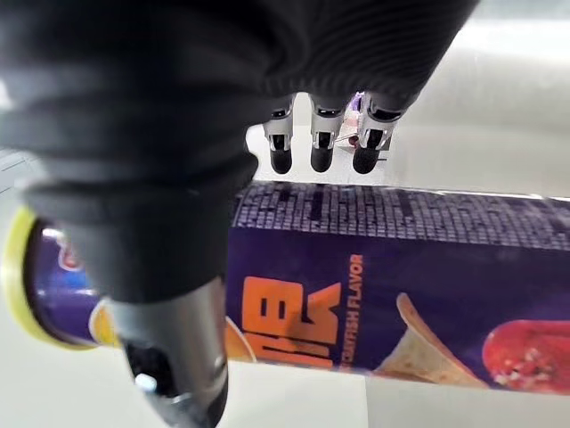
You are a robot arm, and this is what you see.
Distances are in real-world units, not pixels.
Determine the distance from the point at (255, 221) to the point at (36, 242).

I get 73 mm.

Judging from the image, how far is the point at (313, 44) from the point at (391, 349)?

About 87 mm.

Report the depth value at the point at (391, 349).

Somewhere near 84 mm.

How far away from the viewer does the point at (528, 313) sit?

Roughly 76 mm.

Find the depth of the point at (261, 316).

Looks like 85 mm.

Camera-to-point at (36, 242) range?

Roughly 89 mm.

